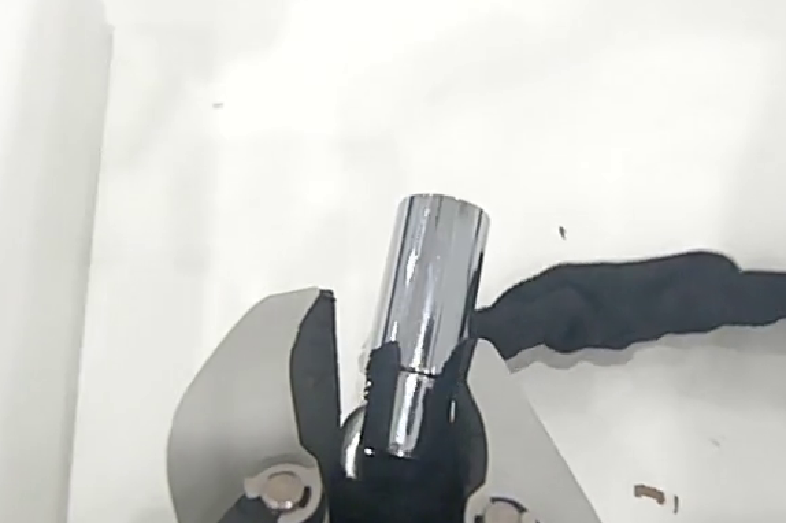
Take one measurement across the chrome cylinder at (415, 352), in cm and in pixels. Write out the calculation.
Actual size ~ 5.0 cm
Edges: (394, 453), (449, 195)
Size in the image = sqrt((449 - 394)**2 + (453 - 195)**2) = 264 px
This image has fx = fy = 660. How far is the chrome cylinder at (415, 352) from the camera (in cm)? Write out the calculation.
Distance = focal length * actual size / size in the image = 660 * 5.0 / 264 = 12.5 cm
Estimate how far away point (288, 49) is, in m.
0.207
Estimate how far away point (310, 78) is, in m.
0.204
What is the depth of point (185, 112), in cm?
19.8
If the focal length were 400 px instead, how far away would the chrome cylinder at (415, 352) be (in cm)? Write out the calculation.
Distance = focal length * actual size / size in the image = 400 * 5.0 / 264 = 7.6 cm
